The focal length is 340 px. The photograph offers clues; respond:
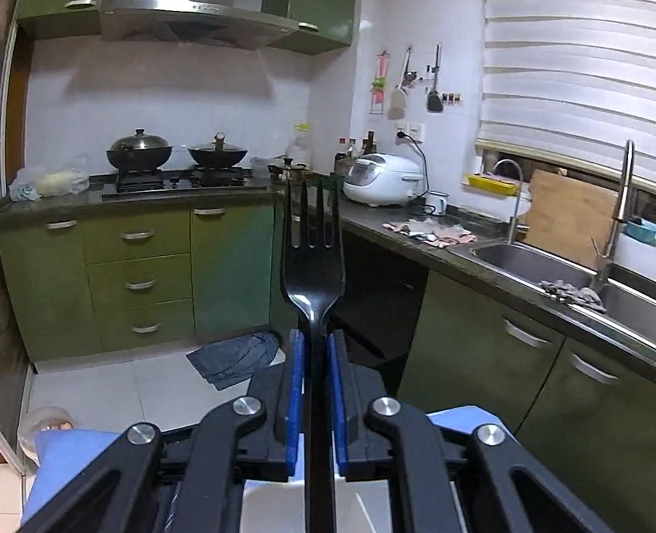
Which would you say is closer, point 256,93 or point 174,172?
point 174,172

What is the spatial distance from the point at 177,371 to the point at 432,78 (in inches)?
71.86

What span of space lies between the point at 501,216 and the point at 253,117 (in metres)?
1.482

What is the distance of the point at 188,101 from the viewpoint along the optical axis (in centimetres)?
159.5

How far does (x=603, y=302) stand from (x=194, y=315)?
1.597 m

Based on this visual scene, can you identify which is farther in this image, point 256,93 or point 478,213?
point 256,93

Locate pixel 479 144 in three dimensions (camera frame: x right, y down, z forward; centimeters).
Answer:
(66.9, -52.9, 130.0)

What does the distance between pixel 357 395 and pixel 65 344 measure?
165.1cm

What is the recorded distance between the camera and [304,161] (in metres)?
2.017

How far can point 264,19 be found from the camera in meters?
1.220

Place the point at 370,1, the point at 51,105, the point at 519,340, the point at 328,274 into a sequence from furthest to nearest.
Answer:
the point at 370,1 > the point at 51,105 > the point at 519,340 > the point at 328,274

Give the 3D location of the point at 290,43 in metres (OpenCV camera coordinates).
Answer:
(-0.205, -1.297, 1.645)

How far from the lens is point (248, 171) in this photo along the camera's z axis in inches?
72.42

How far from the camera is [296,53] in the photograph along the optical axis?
1838 mm

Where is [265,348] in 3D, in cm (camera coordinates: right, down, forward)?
(-32.0, 42.5, 168.6)

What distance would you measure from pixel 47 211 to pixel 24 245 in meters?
0.179

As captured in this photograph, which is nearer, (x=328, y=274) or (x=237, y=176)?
(x=328, y=274)

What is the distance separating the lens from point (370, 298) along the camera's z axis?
107.0 cm

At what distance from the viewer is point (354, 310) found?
1148mm

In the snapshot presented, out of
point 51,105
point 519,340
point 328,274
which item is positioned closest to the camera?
point 328,274

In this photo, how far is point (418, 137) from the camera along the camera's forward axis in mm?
1475

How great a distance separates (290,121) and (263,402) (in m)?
2.151

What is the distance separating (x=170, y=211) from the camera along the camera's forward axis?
4.125 ft
